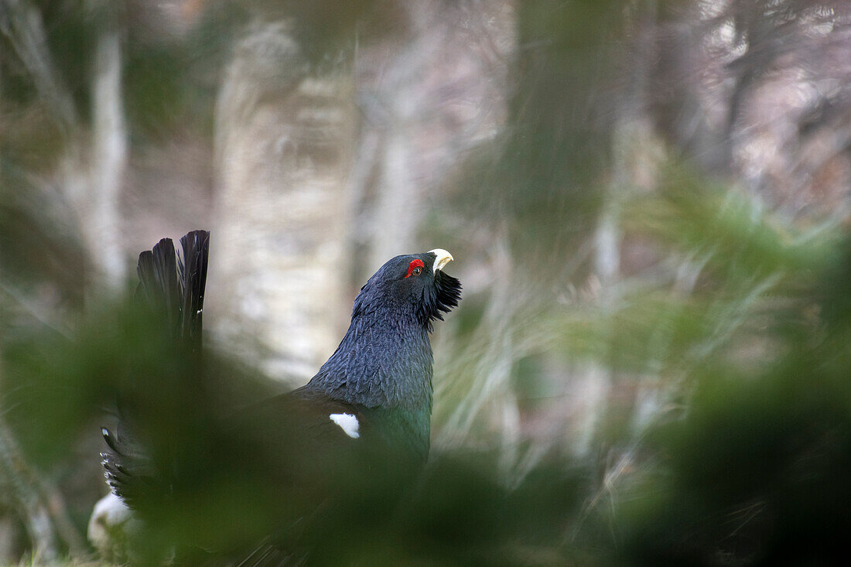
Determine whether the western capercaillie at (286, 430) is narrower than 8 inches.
Nope.
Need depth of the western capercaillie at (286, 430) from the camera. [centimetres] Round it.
110 centimetres.
